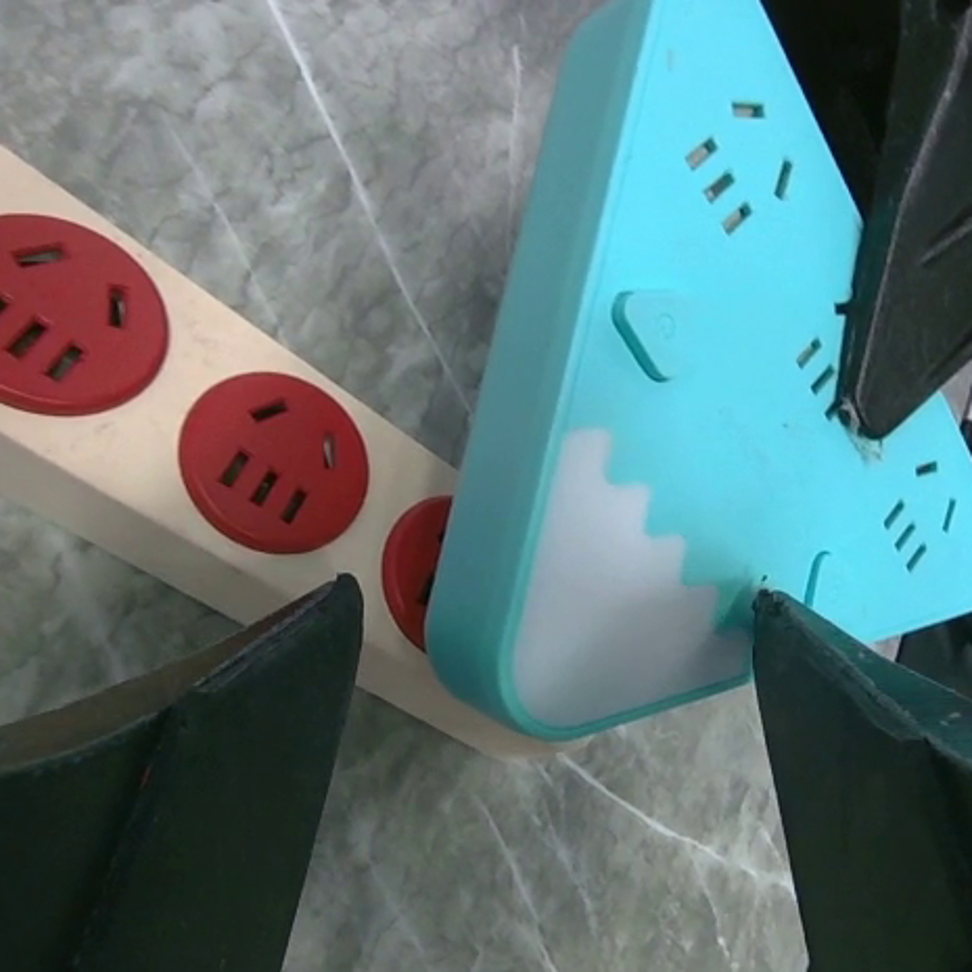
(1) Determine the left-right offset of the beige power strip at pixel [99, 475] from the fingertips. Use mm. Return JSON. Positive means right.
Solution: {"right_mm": -77}
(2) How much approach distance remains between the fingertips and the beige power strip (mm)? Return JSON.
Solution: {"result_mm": 9}
